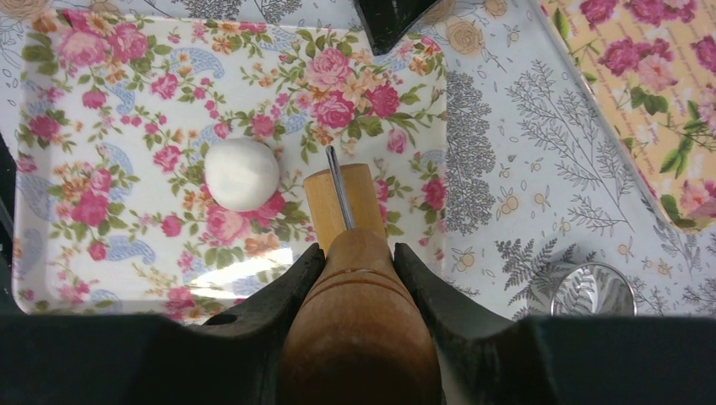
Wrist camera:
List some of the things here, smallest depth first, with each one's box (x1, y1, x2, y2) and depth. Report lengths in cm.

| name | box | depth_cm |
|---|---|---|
| white ball | [204, 138, 279, 212] | 24.3 |
| floral tray | [13, 11, 446, 322] | 26.4 |
| clear glass cup | [550, 262, 637, 316] | 30.6 |
| floral tray | [542, 0, 716, 233] | 31.2 |

